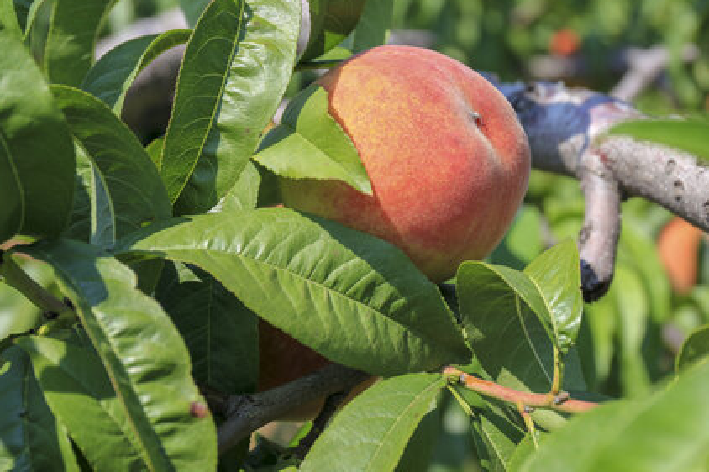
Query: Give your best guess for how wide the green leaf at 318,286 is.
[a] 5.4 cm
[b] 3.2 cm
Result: b
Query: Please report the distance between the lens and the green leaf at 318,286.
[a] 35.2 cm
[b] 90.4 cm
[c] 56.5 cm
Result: a
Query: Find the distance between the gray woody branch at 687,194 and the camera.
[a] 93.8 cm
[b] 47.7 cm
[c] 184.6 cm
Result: b
